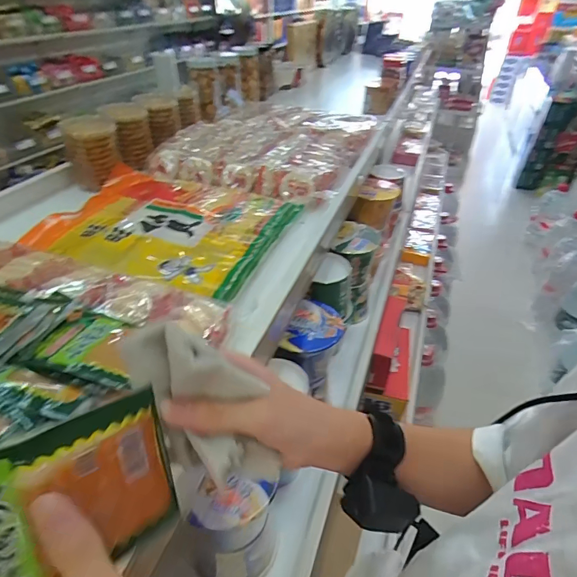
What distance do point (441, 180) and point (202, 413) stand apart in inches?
105.75

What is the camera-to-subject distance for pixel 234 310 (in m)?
0.533

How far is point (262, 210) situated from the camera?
2.555ft

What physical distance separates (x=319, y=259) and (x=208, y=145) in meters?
0.401

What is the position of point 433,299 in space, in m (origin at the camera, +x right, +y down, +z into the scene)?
(0.681, 0.051, 1.874)

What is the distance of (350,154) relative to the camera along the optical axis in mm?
1021

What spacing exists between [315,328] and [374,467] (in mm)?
383

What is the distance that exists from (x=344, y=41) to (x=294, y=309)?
2.440 m

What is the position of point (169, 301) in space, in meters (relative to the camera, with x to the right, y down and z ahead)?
(-0.153, 0.017, 0.515)

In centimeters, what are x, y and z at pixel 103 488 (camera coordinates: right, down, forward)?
(-10.7, 11.6, 23.2)

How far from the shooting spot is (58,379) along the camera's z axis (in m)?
0.386

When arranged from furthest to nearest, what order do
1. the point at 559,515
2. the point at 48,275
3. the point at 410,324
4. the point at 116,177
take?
the point at 410,324 → the point at 116,177 → the point at 48,275 → the point at 559,515

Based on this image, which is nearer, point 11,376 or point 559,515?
point 559,515

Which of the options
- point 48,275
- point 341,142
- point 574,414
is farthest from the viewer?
point 341,142

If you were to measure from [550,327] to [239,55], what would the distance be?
6.636 feet

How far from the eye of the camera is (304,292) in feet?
2.640

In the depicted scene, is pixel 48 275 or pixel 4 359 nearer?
pixel 4 359

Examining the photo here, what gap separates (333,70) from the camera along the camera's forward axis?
7.071 feet

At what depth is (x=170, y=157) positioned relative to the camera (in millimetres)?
915

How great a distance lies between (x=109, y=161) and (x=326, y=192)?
493 millimetres

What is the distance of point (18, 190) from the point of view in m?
0.868

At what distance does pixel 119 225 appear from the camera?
0.716 m

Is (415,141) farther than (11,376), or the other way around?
(415,141)
